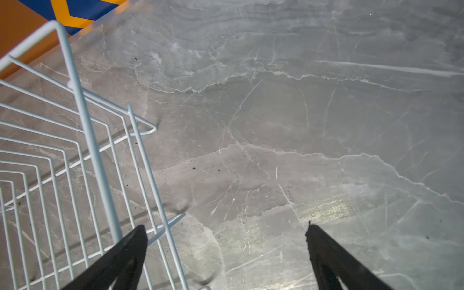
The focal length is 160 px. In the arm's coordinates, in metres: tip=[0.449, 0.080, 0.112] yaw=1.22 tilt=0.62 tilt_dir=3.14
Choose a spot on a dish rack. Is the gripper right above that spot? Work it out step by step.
Dish rack: at (39, 199)
Spot straight below the gripper: (244, 196)
Offset right in the image ≈ -0.323 m
Offset up in the image ≈ -0.017 m
Image right, in the arm's axes = (cos(yaw), sin(yaw)) = (cos(1.22), sin(1.22)) = (0.344, 0.939)
Image up, in the arm's axes = (-sin(yaw), cos(yaw)) = (-0.939, 0.344)
Move = offset right × image right + offset up × image up = -0.323 × (0.344, 0.939) + (-0.017) × (-0.939, 0.344) = (-0.095, -0.309) m
New position = tip + move = (0.449, 0.080) + (-0.095, -0.309) = (0.354, -0.229) m
Distance to move = √((-0.095)² + (-0.309)²) = 0.323 m
Lined up (within 0.02 m)? 0.323 ≥ 0.02, so no
